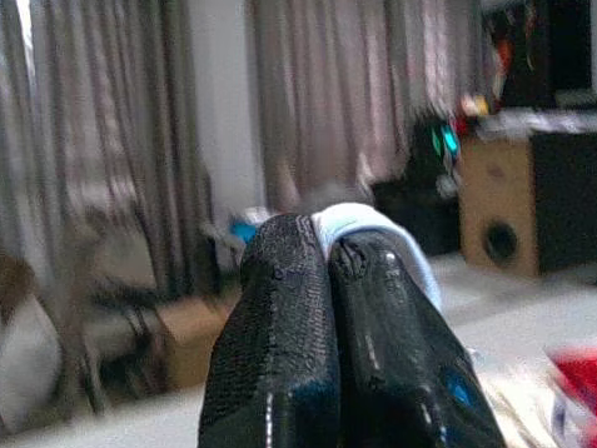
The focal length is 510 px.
Prompt: Give me the depth of the surface at <306, 254>.
Response: Approx. 8.0 centimetres

Prompt: Depth reading at the surface at <552, 387>?
Response: Approx. 63.2 centimetres

Prompt: From where this photo was taken, how far away is the surface at <362, 444>?
Response: Approx. 6.5 centimetres

Prompt: So how far away from us is the surface at <339, 233> in this picture?
Response: Approx. 9.0 centimetres

Prompt: What's the depth of the surface at <207, 402> in this frame?
Response: Approx. 6.3 centimetres

Prompt: does the surface at <317, 273> sit further than 5 centimetres away from the lens
Response: Yep

